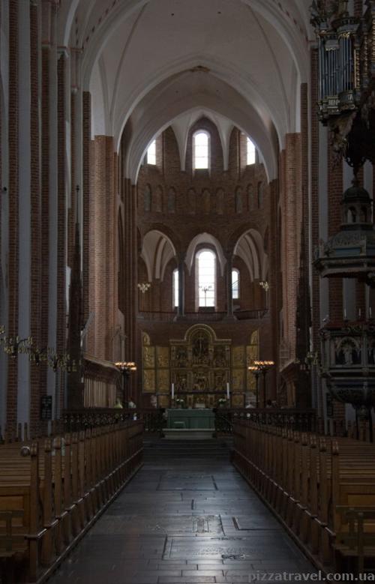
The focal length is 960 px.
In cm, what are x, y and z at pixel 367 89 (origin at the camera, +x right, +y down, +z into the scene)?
(230, -258, 1225)

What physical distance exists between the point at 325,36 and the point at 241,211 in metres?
38.0

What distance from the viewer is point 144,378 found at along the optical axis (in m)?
48.8

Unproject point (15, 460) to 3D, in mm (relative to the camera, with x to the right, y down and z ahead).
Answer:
(-1842, 1806, 10281)

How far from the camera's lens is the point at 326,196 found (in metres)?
27.0

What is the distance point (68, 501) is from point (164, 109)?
123ft

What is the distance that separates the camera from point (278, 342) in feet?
144

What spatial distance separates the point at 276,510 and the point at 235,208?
39.7m

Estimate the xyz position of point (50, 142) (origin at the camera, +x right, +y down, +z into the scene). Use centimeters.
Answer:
(-370, -403, 2595)

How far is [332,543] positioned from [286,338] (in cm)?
3100

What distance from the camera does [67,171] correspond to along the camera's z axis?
2884 centimetres

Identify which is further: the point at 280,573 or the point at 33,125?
the point at 33,125

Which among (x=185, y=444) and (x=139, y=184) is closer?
(x=185, y=444)

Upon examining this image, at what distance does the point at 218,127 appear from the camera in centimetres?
5222

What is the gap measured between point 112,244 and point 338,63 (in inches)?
1044

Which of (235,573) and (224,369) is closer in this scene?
(235,573)

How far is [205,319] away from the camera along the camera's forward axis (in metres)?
51.5

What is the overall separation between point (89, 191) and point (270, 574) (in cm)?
2553

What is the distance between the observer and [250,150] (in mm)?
51594

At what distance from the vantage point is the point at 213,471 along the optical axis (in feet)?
69.9

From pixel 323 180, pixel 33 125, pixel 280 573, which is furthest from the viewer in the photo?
pixel 323 180

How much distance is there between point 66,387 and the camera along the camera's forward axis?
27.1 m

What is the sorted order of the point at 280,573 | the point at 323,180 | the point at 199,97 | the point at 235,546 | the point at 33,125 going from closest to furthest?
1. the point at 280,573
2. the point at 235,546
3. the point at 33,125
4. the point at 323,180
5. the point at 199,97
